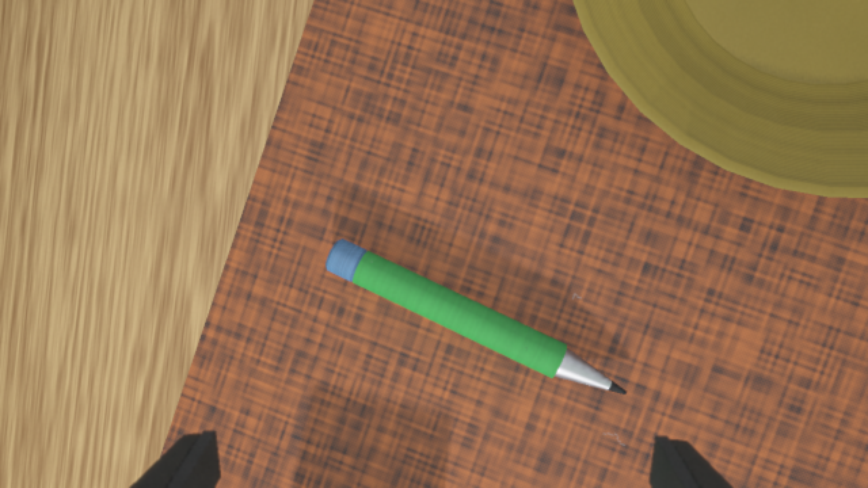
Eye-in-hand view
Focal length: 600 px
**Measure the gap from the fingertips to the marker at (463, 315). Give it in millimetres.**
107 millimetres.

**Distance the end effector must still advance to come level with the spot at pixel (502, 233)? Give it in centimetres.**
12.4 centimetres.

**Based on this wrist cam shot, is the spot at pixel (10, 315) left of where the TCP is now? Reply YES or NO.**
YES.

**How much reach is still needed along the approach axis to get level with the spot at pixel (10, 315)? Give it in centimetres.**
13.5 centimetres.

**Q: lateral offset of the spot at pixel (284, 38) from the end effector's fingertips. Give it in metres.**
0.059 metres to the left.

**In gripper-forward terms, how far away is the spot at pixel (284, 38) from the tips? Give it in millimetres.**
155 millimetres.

